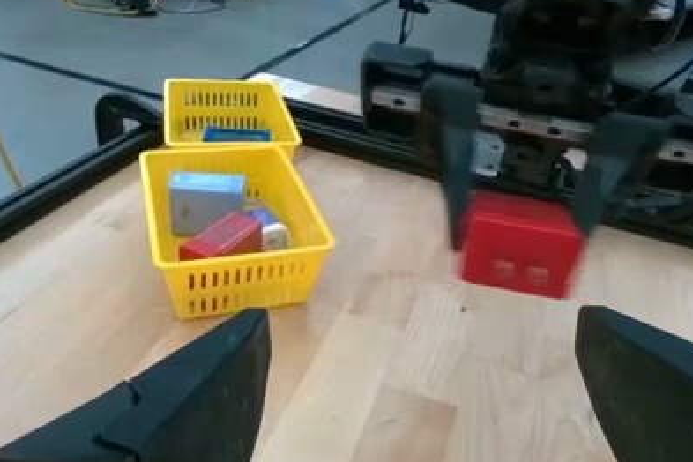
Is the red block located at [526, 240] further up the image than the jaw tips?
Yes.
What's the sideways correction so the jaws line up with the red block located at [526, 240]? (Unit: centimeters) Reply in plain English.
Laterally, the red block located at [526, 240] lies away from the gripper tips by 4.9 cm right.
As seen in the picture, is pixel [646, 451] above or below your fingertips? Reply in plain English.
In the picture, pixel [646, 451] is below the fingertips.
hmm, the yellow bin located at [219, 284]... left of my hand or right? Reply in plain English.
To grasp the yellow bin located at [219, 284], the jaws have to slide left.
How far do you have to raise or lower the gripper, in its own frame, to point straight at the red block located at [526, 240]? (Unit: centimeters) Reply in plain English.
The gripper's vertical error to the red block located at [526, 240], expressed in its own frame, is 2.3 cm down.
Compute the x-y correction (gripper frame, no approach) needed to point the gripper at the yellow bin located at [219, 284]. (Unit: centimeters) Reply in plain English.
In gripper coordinates, pointing the fingers straight at the yellow bin located at [219, 284] calls for a shift of 10.4 cm left and 10.1 cm down.
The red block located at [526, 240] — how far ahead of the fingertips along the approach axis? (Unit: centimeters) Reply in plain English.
The along-axis distance from the fingertips to the red block located at [526, 240] works out to 10.5 cm.
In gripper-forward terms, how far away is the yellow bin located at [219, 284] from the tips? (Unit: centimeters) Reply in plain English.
The approach depth from the fingertips to the yellow bin located at [219, 284] is about 22.8 cm.
